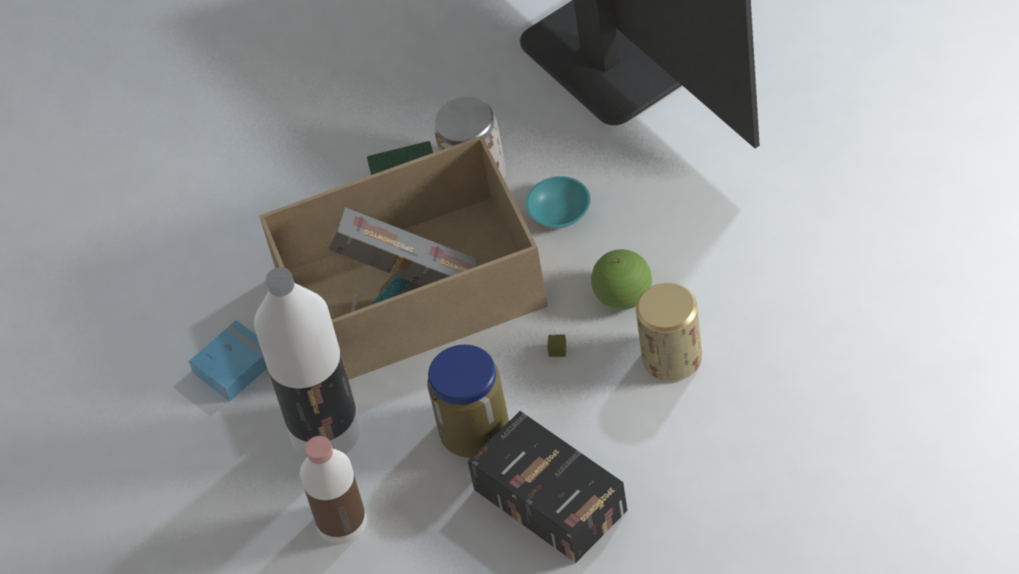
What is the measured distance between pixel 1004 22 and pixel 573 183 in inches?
24.72

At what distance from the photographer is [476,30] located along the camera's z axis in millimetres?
3571

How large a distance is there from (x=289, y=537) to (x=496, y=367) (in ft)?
1.052

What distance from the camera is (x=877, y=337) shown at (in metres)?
3.182

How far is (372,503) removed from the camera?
10.240 feet

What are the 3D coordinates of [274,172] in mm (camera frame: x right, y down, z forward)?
(-312, -153, 3458)

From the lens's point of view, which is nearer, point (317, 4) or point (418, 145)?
point (418, 145)

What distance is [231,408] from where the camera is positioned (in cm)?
323.1

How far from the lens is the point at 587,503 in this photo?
3.010 m

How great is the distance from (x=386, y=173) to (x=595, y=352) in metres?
0.349

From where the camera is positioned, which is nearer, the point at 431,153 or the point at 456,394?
the point at 456,394

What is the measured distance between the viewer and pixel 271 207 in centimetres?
342.2

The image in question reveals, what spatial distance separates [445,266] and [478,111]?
21.9cm

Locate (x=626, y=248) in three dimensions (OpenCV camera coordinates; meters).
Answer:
(0.149, -0.049, 3.311)

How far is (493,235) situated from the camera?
3345 millimetres

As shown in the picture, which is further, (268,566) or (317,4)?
(317,4)

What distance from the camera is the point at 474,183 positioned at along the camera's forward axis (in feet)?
10.994
